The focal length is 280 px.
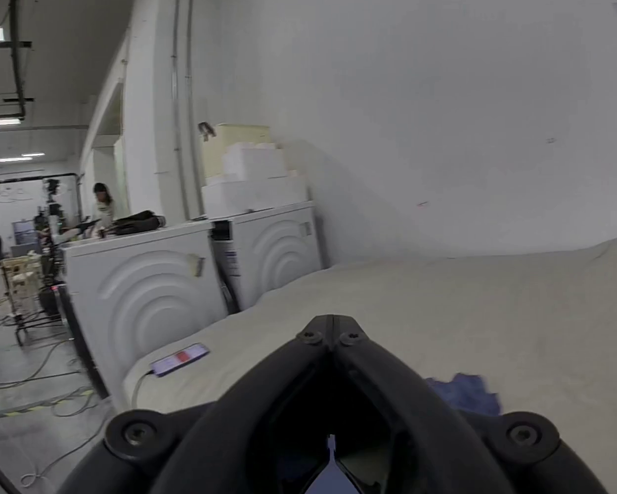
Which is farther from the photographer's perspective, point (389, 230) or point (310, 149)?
point (310, 149)

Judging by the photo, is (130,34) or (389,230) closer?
(389,230)

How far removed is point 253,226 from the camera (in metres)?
1.215

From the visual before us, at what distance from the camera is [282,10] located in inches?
58.01

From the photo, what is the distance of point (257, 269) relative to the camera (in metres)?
1.221

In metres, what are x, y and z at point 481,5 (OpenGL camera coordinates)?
(0.788, 1.075, -0.772)

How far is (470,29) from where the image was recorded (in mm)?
853

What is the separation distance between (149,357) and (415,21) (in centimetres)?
177.1

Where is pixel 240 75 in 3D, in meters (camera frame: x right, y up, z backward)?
(-0.566, 1.305, -1.867)

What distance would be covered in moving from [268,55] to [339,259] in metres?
1.495

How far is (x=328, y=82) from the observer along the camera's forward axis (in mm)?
1412

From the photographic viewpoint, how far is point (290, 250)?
1388 millimetres

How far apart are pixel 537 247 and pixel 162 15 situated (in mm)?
2901

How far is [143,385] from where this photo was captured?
0.596 metres

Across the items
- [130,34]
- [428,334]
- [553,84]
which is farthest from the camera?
[130,34]

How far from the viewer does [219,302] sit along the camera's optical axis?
107.8 cm

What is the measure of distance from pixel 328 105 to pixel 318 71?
231 mm

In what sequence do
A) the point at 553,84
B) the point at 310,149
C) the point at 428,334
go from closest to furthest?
the point at 428,334 < the point at 553,84 < the point at 310,149

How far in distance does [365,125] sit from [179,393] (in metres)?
1.386

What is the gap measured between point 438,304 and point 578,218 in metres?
0.785

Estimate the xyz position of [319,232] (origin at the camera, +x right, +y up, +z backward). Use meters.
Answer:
(0.065, 0.087, -1.717)

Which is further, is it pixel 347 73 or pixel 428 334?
pixel 347 73

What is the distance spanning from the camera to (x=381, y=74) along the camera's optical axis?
120.2 centimetres
